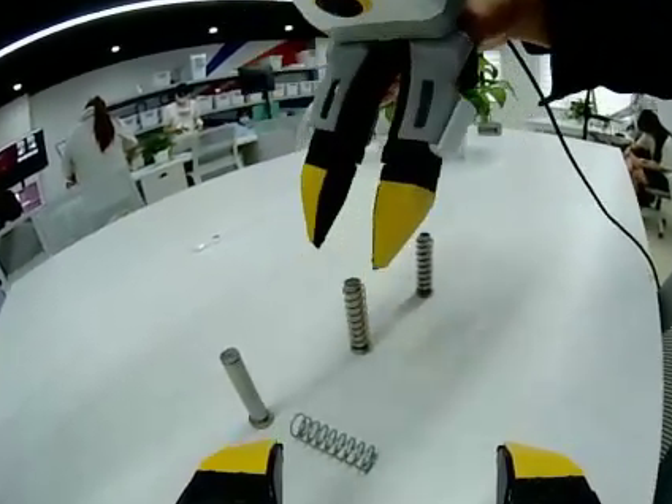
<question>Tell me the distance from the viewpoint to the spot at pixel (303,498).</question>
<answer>14.1 cm</answer>
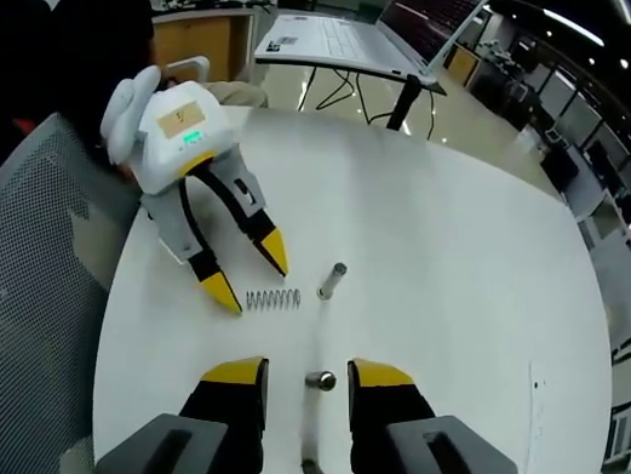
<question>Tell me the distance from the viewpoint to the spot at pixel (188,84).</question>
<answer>12.4 cm</answer>
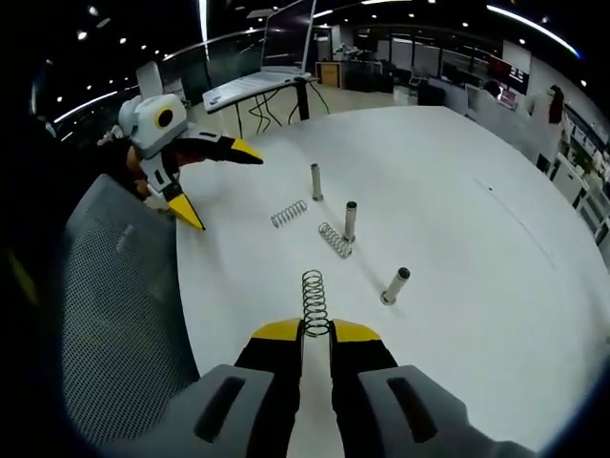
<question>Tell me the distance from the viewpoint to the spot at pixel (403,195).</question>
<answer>30.0 cm</answer>
